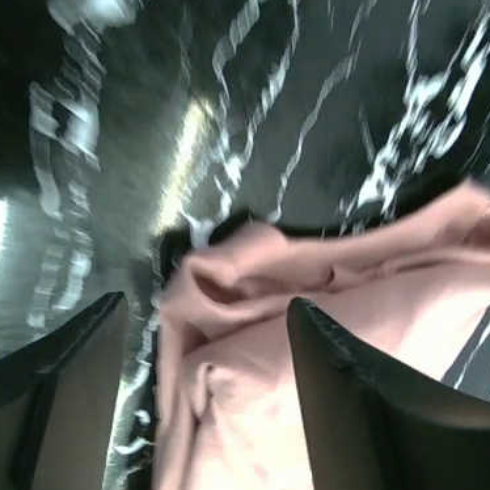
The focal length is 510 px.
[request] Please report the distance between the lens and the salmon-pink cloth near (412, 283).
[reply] 26.7 centimetres
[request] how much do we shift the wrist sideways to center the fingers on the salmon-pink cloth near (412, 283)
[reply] 10.5 centimetres to the right
